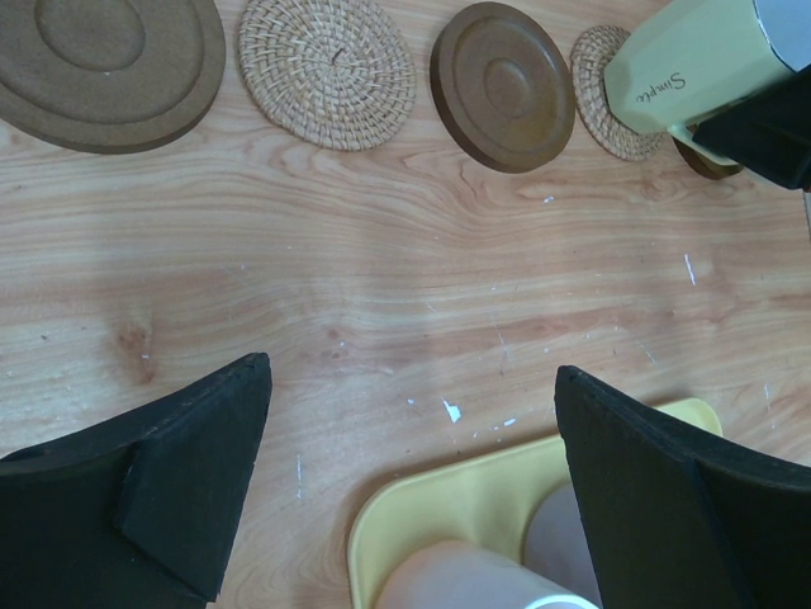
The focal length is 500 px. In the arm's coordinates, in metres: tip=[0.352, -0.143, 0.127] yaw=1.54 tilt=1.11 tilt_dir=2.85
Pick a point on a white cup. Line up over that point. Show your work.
White cup: at (451, 574)
Going straight down, the gripper lands at: (309, 378)
Error right in the picture ≈ 0.062 m
Error up in the picture ≈ -0.088 m
Picture right, in the arm's axes = (cos(yaw), sin(yaw)) = (cos(1.54), sin(1.54)) = (0.031, 1.000)
Picture up, in the arm's axes = (-sin(yaw), cos(yaw)) = (-1.000, 0.031)
Move = error right × picture right + error up × picture up = 0.062 × (0.031, 1.000) + (-0.088) × (-1.000, 0.031) = (0.090, 0.059) m
Target = tip + move = (0.352, -0.143) + (0.090, 0.059) = (0.442, -0.084) m
Distance to move = √(0.090² + 0.059²) = 0.108 m
Lined up before the move (within 0.02 m)? 0.108 ≥ 0.02, so no
